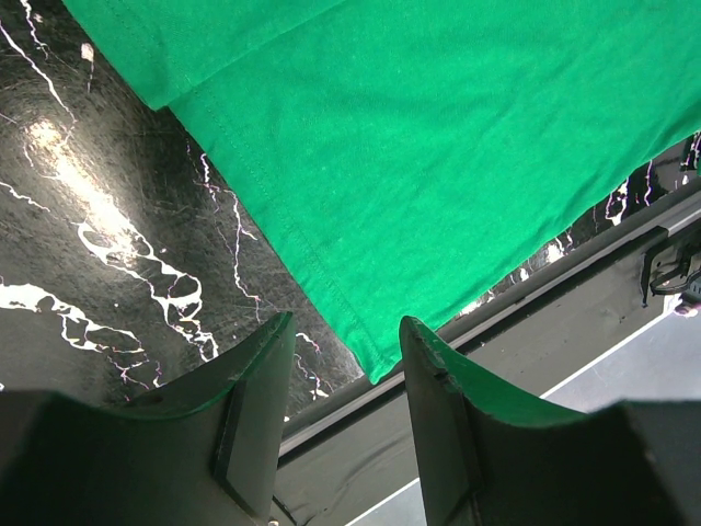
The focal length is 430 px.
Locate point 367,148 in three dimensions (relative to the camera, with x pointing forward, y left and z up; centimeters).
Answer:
(24.7, -0.9, 6.9)

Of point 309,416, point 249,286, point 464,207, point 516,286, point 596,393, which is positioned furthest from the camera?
point 596,393

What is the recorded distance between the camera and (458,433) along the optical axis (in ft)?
0.241

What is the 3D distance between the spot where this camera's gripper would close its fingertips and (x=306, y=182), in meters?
0.117

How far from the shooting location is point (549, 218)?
1.105 ft

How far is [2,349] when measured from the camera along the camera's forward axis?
0.711ft

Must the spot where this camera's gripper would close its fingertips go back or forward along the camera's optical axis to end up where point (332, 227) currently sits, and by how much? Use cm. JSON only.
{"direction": "forward", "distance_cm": 11.3}

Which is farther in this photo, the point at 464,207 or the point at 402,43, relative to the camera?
the point at 464,207

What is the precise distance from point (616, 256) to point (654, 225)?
0.050m

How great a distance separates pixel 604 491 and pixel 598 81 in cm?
33.4

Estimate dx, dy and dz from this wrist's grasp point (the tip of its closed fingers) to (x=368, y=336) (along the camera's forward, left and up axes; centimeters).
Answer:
(16.5, -1.4, -3.2)

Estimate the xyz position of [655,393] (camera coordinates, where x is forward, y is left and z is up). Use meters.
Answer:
(0.583, -0.419, -0.175)

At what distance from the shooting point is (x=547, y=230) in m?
0.342

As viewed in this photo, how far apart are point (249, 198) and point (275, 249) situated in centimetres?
3.5

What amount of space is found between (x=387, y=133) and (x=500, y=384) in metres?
0.191

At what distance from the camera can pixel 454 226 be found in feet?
0.986

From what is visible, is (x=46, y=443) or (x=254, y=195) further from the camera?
(x=254, y=195)

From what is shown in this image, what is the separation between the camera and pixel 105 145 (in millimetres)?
196

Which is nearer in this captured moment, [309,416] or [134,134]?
[134,134]

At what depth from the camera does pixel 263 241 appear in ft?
0.820

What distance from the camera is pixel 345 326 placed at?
0.989 ft

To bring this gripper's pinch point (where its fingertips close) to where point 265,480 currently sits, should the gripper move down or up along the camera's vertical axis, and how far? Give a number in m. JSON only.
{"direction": "down", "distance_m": 0.036}

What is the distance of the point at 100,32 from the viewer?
0.176 m

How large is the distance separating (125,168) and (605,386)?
21.51 inches

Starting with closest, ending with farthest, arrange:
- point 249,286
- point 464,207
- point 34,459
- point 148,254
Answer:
point 34,459, point 148,254, point 249,286, point 464,207

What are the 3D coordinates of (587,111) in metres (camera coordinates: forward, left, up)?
(0.304, -0.169, 0.112)

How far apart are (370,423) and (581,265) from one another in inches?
9.37
